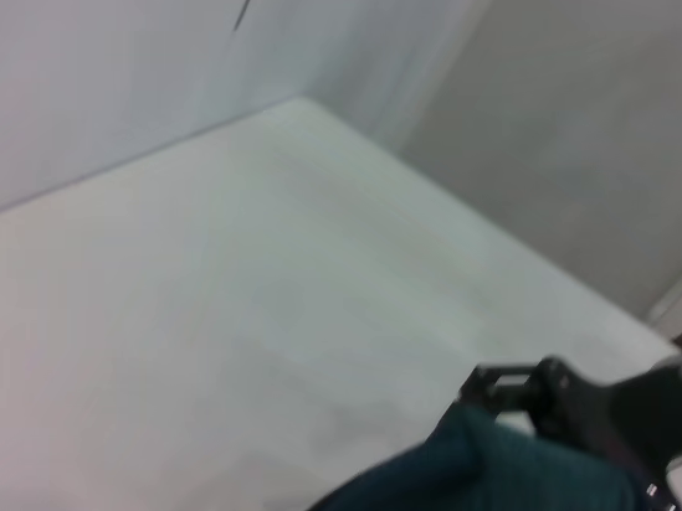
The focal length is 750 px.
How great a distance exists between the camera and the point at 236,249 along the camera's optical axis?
22.43 inches

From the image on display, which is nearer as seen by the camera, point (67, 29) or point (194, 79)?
point (67, 29)

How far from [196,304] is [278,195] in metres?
0.183

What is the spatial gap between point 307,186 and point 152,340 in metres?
0.276

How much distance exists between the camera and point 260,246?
58.7cm

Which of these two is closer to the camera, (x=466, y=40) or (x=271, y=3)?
(x=271, y=3)

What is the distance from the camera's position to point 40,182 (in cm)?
48.9

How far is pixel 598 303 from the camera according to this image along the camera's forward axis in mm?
806

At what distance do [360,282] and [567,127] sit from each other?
1.110 meters

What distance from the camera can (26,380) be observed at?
0.394m

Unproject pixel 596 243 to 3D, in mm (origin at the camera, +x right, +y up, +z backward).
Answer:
(564, 26, -1682)

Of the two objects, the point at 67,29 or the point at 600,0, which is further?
the point at 600,0

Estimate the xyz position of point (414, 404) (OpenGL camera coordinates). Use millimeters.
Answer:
(51, -105, -530)

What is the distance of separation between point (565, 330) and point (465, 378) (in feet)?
0.607

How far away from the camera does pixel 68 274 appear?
1.526ft

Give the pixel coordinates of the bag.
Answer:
(504, 486)

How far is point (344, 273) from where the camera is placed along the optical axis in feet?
2.020

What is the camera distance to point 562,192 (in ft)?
5.414
